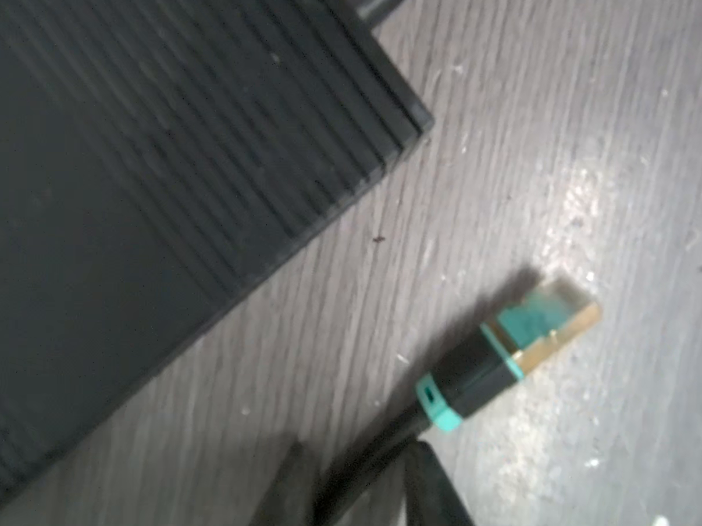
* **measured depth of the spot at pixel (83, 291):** 71 mm.
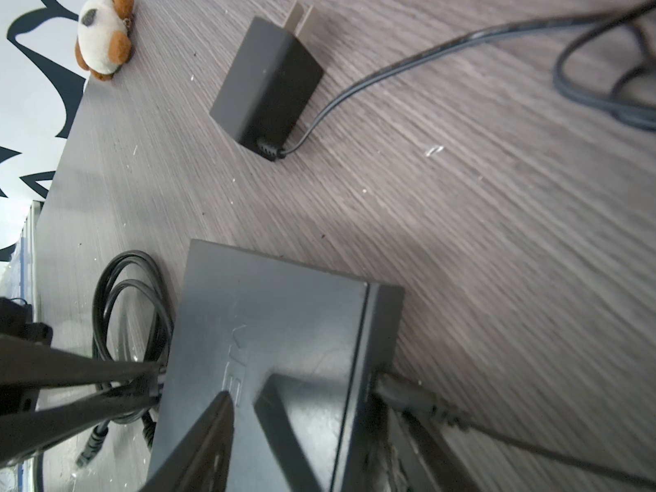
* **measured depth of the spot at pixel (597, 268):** 76 mm.
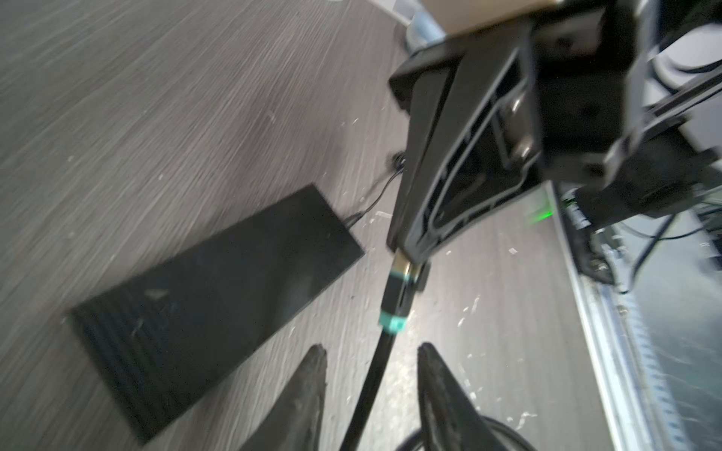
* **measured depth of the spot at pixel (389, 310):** 100 mm.
